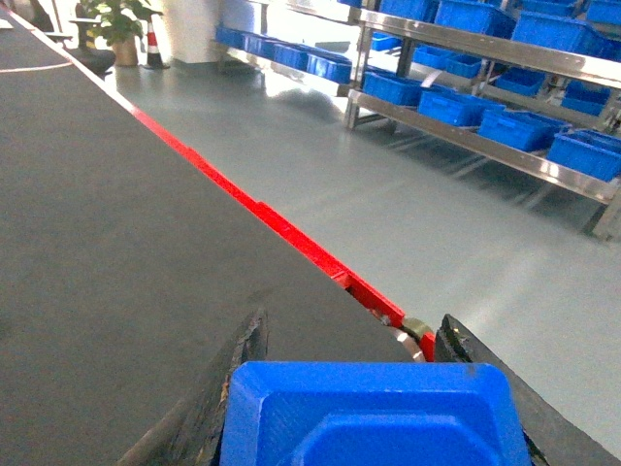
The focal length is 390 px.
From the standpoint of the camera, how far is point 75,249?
1.763ft

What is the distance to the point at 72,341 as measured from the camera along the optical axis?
0.413m

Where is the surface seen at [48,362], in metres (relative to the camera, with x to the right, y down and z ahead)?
(-0.268, 0.119, 0.389)

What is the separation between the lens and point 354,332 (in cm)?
47.0

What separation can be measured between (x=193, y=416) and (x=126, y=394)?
36.3cm

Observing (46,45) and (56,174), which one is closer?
(56,174)

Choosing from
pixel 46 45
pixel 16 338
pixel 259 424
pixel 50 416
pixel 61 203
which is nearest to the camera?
pixel 259 424

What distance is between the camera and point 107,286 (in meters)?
0.486

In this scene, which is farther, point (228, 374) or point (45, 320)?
point (45, 320)

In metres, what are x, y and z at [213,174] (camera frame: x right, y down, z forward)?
(-0.204, -0.135, 0.770)

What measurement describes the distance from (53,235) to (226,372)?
605 mm

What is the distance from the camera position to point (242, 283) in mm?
519

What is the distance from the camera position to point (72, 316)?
17.35 inches

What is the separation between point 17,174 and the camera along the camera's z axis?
690 millimetres

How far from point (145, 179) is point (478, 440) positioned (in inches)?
30.17

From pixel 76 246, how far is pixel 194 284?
0.189 meters

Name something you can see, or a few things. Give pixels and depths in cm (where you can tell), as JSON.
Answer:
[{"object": "rail", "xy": [263, 218], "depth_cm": 66.3}, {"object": "rack", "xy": [485, 49]}, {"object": "belt", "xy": [117, 244], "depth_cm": 56.1}]

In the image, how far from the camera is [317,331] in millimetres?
465
